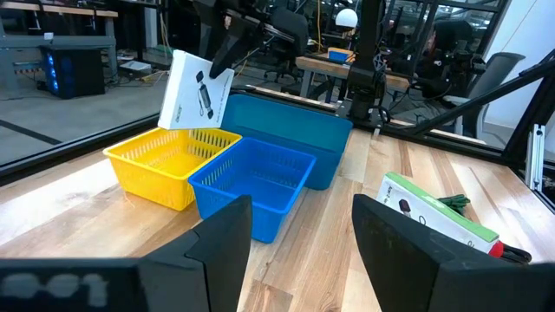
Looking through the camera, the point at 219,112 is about 15.2 in away.
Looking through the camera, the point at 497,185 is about 21.8 in away.
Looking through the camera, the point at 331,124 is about 22.0 in away.
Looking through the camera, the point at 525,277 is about 1.6 in away.
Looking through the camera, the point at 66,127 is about 86.7 in away.
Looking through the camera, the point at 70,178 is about 14.1 in away.
